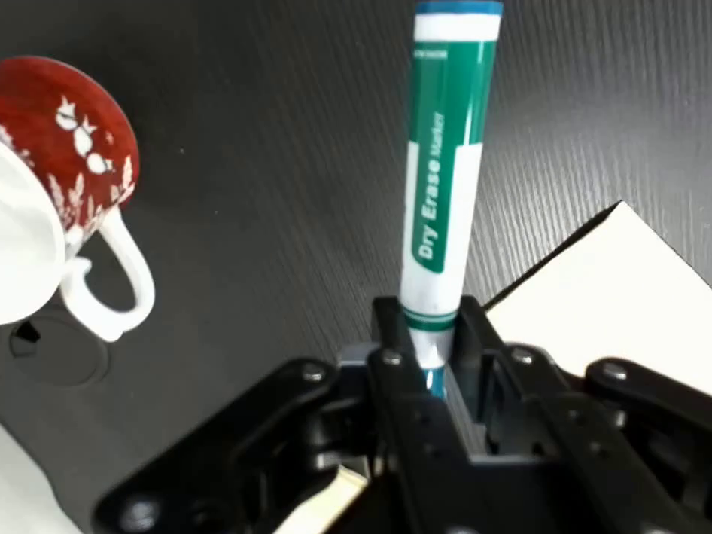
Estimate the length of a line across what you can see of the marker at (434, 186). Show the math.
True size ≈ 1.7 cm
Opposite edges: (406, 182), (477, 192)
Size in pixels = sqrt((477 - 406)^2 + (192 - 182)^2) = 72 px
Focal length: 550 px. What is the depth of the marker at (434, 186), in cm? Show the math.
Distance = focal length * true size / size in pixels = 550 * 1.7 / 72 = 13.0 cm
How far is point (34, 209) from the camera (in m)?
0.276
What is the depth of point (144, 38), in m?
0.249
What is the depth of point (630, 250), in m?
0.293
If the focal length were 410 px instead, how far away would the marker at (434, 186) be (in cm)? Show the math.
Distance = focal length * true size / size in pixels = 410 * 1.7 / 72 = 9.7 cm
